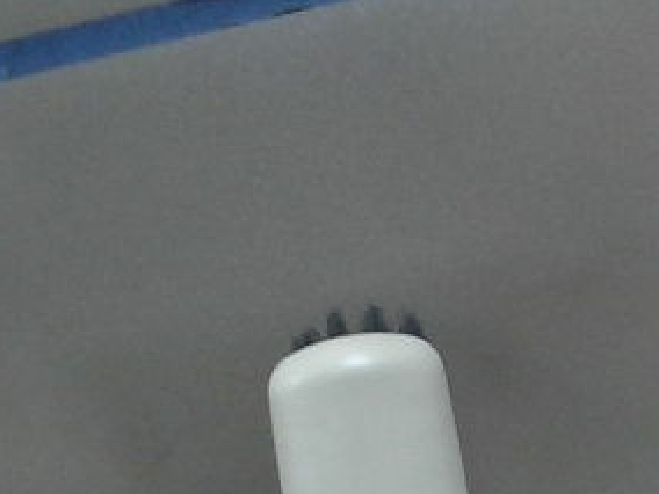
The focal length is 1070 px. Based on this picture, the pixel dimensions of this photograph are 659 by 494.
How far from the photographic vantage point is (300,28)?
28.9 centimetres

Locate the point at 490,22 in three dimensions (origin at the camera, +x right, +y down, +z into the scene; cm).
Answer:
(4.3, -5.9, 28.6)

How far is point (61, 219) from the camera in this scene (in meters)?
0.290

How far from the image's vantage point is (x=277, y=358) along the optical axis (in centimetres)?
28.4

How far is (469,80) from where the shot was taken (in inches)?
11.23

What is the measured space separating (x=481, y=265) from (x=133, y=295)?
93 millimetres

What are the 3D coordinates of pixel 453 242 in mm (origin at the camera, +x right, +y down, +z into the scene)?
(33, -1, 283)

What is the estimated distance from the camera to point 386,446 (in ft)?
0.759

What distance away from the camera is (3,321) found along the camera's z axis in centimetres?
28.9

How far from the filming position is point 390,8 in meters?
0.288

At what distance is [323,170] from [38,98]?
0.256ft

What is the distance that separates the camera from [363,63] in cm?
28.7

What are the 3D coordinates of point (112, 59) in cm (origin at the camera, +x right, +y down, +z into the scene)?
(-5.7, -4.9, 29.2)

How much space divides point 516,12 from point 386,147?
0.049m

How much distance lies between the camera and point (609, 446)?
277 millimetres

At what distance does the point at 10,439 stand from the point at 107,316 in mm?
42

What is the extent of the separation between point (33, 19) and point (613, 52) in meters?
0.153

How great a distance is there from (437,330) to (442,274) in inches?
0.58
